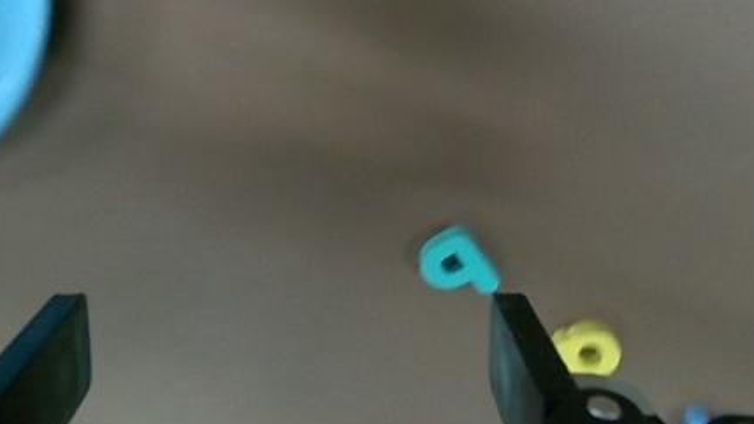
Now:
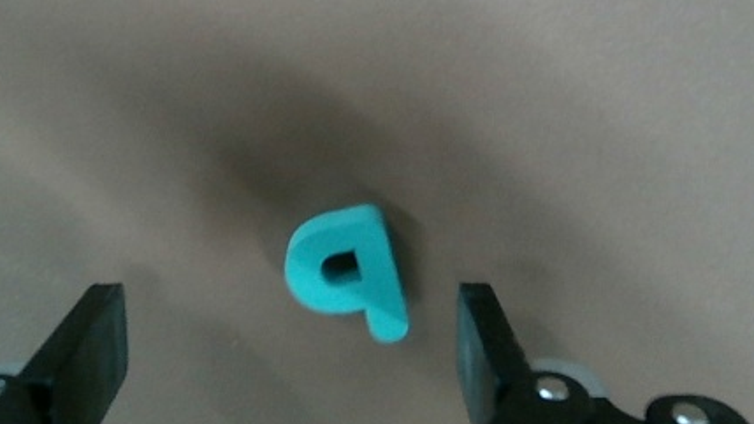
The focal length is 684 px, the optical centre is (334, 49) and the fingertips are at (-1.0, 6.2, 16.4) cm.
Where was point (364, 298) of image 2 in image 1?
[469, 275]
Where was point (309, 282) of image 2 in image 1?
[435, 274]
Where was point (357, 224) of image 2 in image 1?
[454, 238]
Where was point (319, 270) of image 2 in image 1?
[439, 266]
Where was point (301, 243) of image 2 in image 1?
[420, 252]
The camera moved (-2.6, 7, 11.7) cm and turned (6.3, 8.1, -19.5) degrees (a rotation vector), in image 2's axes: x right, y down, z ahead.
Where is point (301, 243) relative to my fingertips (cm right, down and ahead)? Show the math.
Match in image 1: (420, 252)
Lens distortion: small
Corrected for the turn = (420, 252) rotated by (-6.3, -8.1, 19.5) degrees = (238, 337)
Parallax in y = 337 − 243 = 94 px
Pixels from centre = 337 − 49 = 288 px
Depth = (focal length × move down − pixels from centre × move ahead) / parallax = (684 × 7 − 288 × 11.7) / 94 = (4788 − 3369.6) / 94 = 1418.4 / 94 = 15.1 cm
Right of the camera = (x − centre x) × depth / focal length = (301 − 334) × 15.1 / 684 = -0.7 cm
Down from the camera = (y − centre y) × depth / focal length = (243 − 49) × 15.1 / 684 = 4.3 cm
Offset = (right, down, depth) − fingertips = (-0.7, 4.3, 15.1) − (-1.0, 6.2, 16.4) = (0.3, -1.9, -1.3) cm
Between the fingers? no
